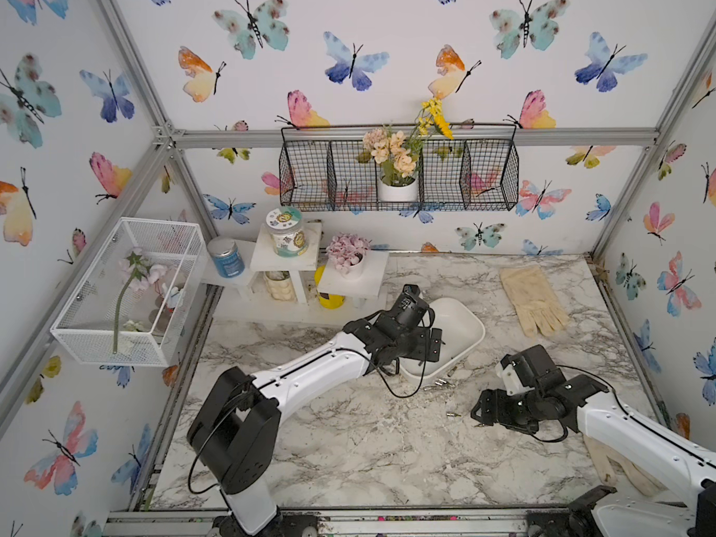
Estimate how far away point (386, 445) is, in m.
0.87
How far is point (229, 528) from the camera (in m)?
0.76
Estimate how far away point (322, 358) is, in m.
0.55
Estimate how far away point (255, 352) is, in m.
1.02
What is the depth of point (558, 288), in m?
1.15
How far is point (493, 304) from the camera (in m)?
1.12
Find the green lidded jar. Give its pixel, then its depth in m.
(289, 236), 0.862 m
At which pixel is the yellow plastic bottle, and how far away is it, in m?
(330, 300), 1.045 m
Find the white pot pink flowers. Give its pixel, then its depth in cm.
(347, 251), 88.5 cm
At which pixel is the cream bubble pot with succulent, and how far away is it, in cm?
(279, 284), 105.2 cm
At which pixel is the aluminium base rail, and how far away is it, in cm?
(425, 534), 76.4 cm
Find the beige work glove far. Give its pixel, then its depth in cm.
(535, 305), 110.0 cm
